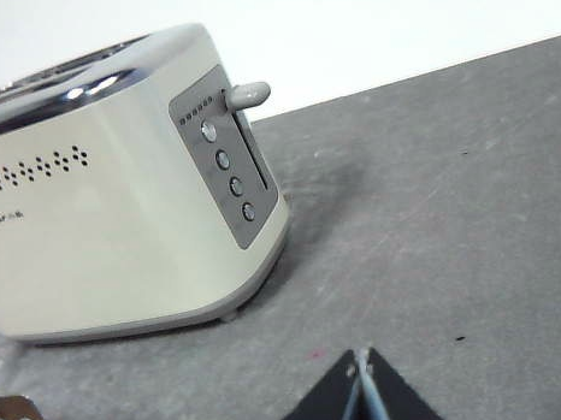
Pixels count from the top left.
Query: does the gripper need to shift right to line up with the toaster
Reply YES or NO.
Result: NO.
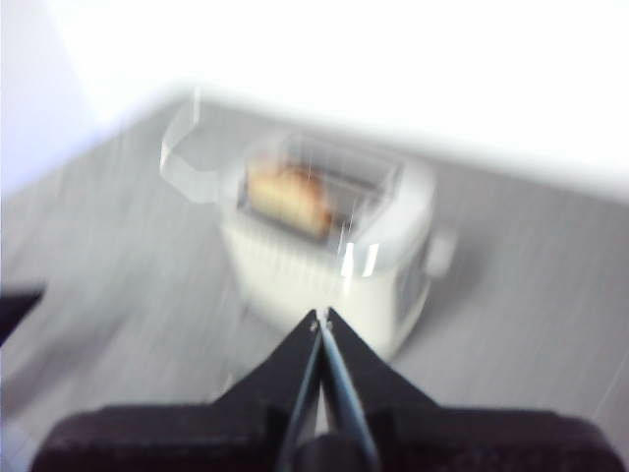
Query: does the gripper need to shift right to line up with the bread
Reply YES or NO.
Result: NO.
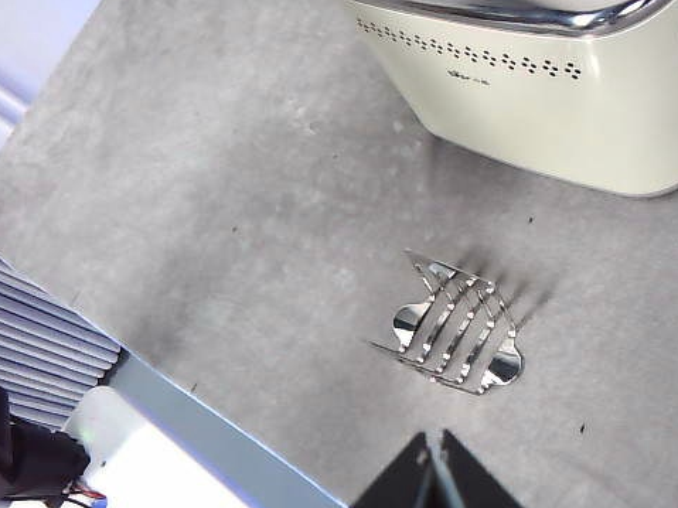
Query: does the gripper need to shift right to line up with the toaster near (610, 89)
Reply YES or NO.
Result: YES.
